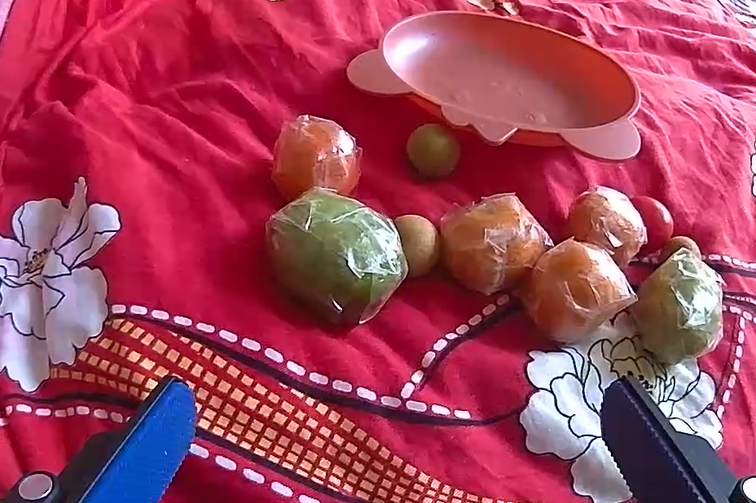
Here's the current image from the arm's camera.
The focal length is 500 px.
Question: Which horizontal direction does the salmon-pink plate seen at (502, 78) take toward the dark green plastic-wrapped fruit seen at (335, 254) in this image, right or left? Return JSON.
Answer: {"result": "left"}

Question: is the dark green plastic-wrapped fruit seen at (335, 254) less than 0.1m across
Return JSON.
Answer: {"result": true}

Question: The dark green plastic-wrapped fruit seen at (335, 254) is where the salmon-pink plate seen at (502, 78) needs to go. Does it have to move closer to the camera or farther from the camera? Return JSON.
Answer: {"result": "closer"}

Question: Using the salmon-pink plate seen at (502, 78) as the anchor, which vertical direction in the image is the dark green plastic-wrapped fruit seen at (335, 254)? Answer up or down. Return JSON.
Answer: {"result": "down"}

Question: Camera directions only: what left/right, up/down and forward/back move takes the small tan round fruit seen at (420, 239) to the dark green plastic-wrapped fruit seen at (335, 254)? I need it in m. Positive means left and down and forward. Return JSON.
Answer: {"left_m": 0.031, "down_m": 0.006, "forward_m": -0.032}

